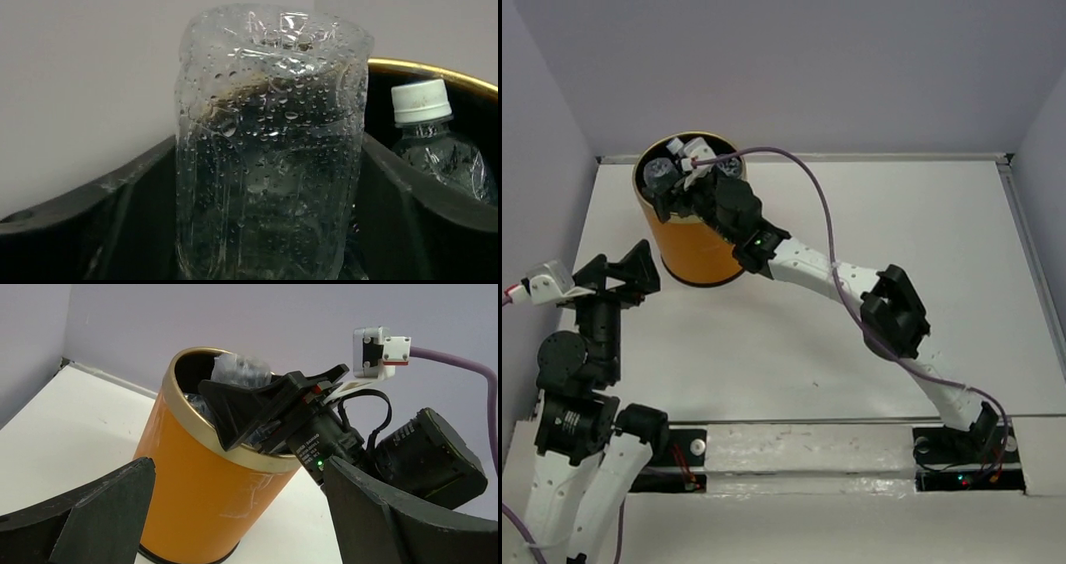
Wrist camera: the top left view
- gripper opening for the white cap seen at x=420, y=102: 2.9 cm.
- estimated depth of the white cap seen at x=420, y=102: 21.6 cm.
